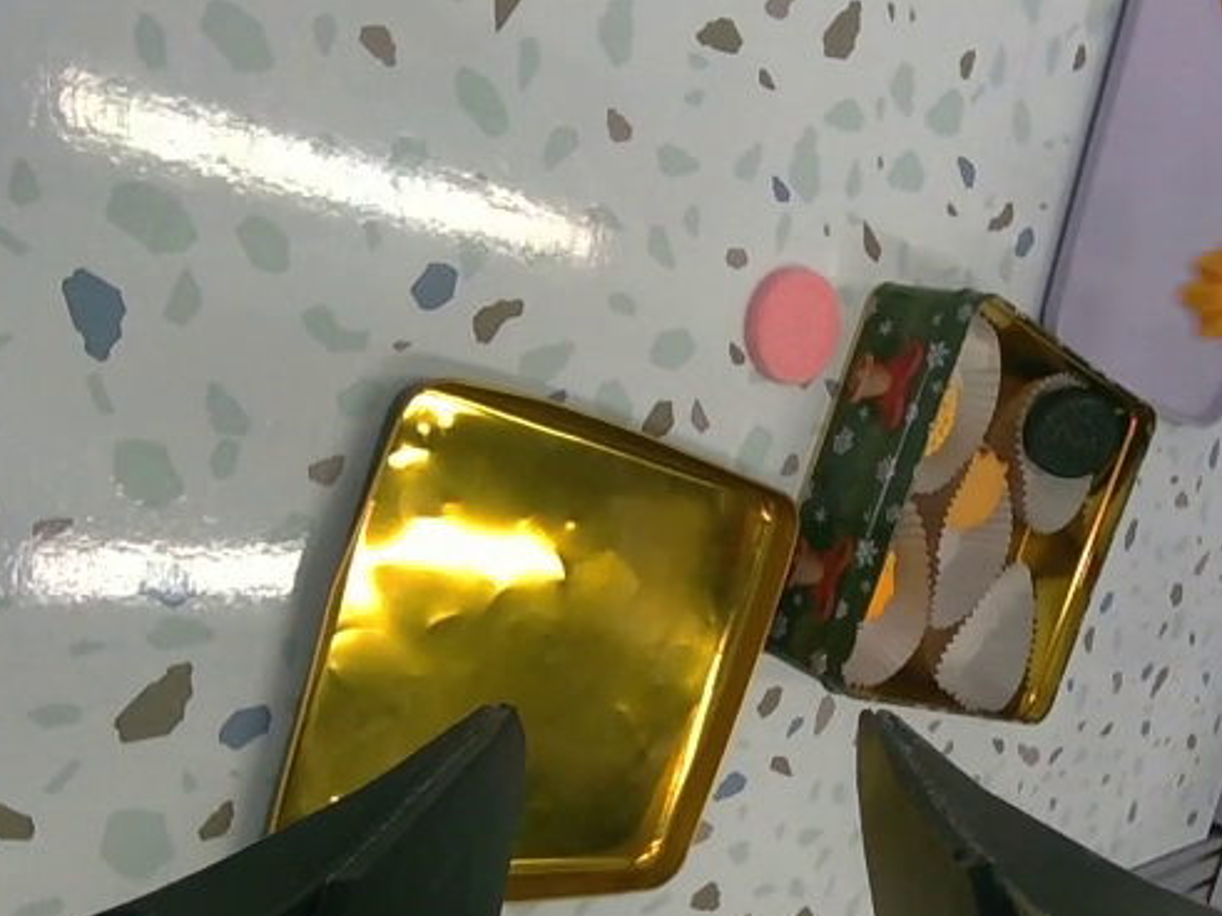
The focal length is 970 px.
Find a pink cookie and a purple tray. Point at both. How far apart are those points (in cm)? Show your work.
Pink cookie: at (792, 312), depth ~ 37.5 cm
Purple tray: at (1208, 118), depth ~ 52.7 cm
Difference in the image plane ~ 27.9 cm
Depth difference = 52.7 - 37.5 = 15.2 cm
Distance = sqrt(difference in the image plane**2 + depth difference**2) = sqrt(27.9**2 + 15.2**2) = 31.8 cm
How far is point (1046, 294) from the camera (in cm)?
48.5
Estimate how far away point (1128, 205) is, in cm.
50.3
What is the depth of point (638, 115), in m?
0.318
